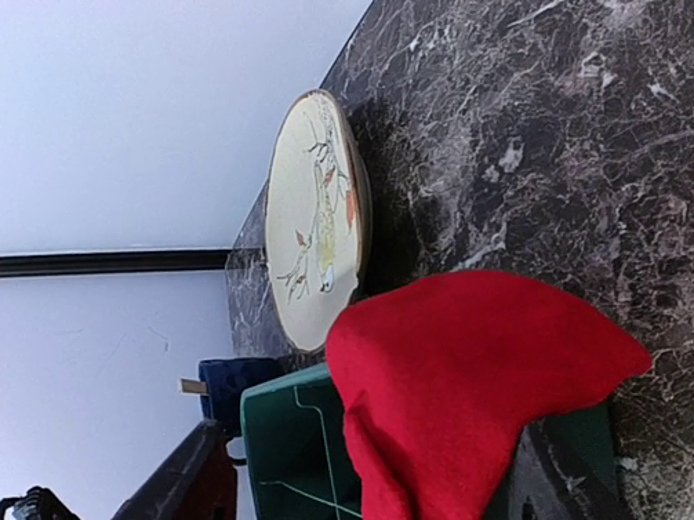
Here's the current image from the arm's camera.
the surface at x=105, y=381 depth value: 706 mm.
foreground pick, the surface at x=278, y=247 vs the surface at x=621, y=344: The surface at x=621, y=344.
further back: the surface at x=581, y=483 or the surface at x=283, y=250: The surface at x=283, y=250.
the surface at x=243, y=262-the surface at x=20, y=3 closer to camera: The surface at x=20, y=3.
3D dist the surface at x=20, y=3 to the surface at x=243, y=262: 457 mm.
